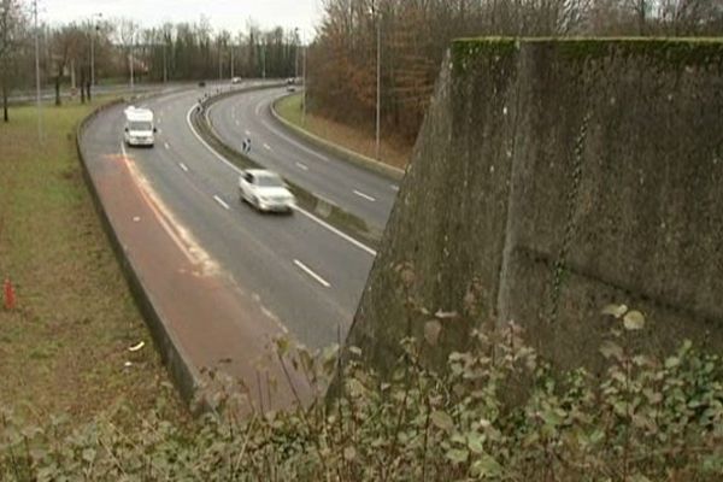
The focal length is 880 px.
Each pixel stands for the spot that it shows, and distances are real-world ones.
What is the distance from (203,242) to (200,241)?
190 millimetres

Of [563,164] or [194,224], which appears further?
[194,224]

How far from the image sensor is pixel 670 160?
700 cm

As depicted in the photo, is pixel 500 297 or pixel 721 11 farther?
pixel 721 11

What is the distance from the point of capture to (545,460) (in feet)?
14.9

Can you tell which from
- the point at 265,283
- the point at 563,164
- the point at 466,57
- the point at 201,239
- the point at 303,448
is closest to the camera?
the point at 303,448

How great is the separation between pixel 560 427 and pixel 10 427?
3.75 meters

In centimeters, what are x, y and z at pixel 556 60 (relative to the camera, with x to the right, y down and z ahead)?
(183, -169, 827)

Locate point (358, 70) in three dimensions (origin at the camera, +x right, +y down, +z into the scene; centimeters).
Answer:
(-23, -1293, 6669)

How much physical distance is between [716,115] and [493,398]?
121 inches

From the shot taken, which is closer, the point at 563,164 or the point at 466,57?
the point at 563,164

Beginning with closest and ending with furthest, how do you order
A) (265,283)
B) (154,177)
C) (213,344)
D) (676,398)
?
1. (676,398)
2. (213,344)
3. (265,283)
4. (154,177)

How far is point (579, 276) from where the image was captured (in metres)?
7.91

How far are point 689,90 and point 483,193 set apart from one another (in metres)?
2.86

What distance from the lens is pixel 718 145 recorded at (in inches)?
260

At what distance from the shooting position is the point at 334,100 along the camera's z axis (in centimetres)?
7069

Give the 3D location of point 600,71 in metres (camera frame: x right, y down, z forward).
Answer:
(2.10, -1.48, 7.71)

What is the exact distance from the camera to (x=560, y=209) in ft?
26.7

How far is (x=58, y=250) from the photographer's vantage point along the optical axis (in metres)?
25.6

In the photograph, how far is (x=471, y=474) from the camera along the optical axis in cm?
425

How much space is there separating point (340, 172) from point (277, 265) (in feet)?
64.3

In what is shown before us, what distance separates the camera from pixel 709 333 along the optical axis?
658cm

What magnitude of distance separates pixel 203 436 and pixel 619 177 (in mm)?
4050
